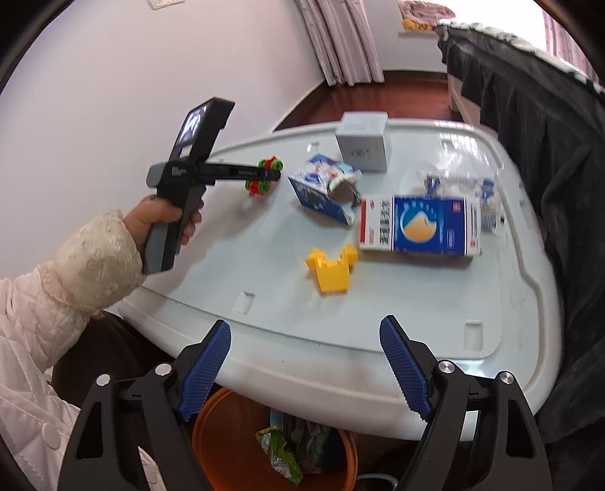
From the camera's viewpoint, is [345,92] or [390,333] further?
[345,92]

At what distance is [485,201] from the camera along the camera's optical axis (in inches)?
6.75

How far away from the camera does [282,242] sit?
0.271m

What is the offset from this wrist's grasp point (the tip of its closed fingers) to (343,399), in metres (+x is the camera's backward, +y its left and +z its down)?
(-0.027, -0.029, 0.071)

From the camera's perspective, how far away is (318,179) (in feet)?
0.786

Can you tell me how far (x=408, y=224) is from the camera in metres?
0.187

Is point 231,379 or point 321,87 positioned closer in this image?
point 231,379

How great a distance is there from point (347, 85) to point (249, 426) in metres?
2.062

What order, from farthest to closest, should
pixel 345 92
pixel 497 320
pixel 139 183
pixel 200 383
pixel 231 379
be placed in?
pixel 345 92, pixel 139 183, pixel 231 379, pixel 497 320, pixel 200 383

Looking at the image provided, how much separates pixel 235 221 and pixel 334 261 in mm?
187

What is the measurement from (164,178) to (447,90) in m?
1.798

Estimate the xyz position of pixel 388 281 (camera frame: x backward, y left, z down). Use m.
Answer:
(-0.202, -0.076, 0.018)

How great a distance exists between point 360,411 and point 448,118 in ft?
4.341

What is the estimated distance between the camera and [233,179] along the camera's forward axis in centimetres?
23.5

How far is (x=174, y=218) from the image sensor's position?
21.5cm

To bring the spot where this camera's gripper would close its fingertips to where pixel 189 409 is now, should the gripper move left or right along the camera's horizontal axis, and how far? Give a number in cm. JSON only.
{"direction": "left", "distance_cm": 4.3}

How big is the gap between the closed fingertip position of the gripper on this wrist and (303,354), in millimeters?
76

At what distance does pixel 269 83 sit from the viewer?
0.944m

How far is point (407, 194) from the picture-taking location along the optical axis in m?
0.250

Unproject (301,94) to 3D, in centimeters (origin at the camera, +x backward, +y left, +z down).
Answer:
(-119.8, 2.7, -106.4)

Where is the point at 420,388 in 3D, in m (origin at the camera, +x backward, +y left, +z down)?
(-0.067, -0.042, 0.046)

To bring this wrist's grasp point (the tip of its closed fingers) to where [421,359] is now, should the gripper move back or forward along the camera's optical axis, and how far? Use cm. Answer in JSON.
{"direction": "back", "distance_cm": 5.1}

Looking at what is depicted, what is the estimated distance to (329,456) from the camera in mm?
318

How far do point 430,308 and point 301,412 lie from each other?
139 mm

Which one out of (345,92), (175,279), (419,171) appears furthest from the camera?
(345,92)

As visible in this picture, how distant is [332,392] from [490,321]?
148mm
